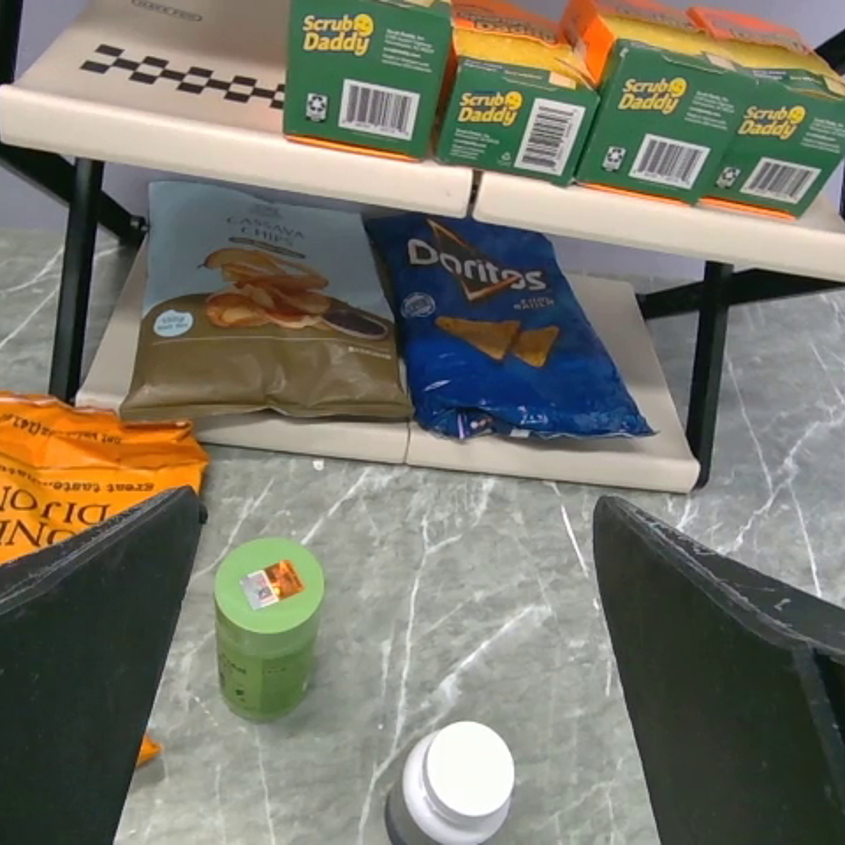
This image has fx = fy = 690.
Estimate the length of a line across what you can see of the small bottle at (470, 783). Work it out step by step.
Physical size ~ 5.2 cm
Opposite edges: (400, 783), (513, 783)
Apparent size = 513 - 400 = 113 px
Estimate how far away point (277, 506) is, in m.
0.47
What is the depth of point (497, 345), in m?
0.53
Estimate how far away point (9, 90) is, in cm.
31.7
